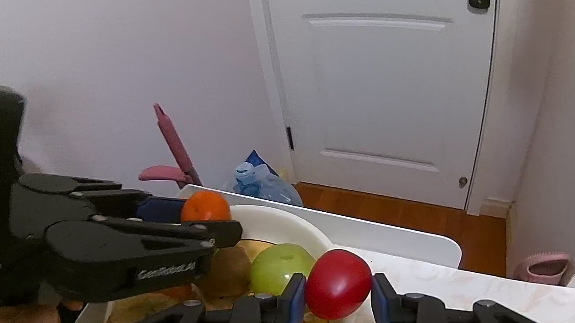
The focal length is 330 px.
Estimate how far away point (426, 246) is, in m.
0.254
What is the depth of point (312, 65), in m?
1.110
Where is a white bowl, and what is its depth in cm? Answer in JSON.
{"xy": [264, 223], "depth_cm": 28.6}
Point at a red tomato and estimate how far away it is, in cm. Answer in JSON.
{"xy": [337, 287], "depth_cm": 12.8}
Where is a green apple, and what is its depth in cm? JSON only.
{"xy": [276, 263], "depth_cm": 21.7}
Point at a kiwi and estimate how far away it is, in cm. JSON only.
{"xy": [129, 311], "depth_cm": 17.7}
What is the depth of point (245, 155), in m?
1.201
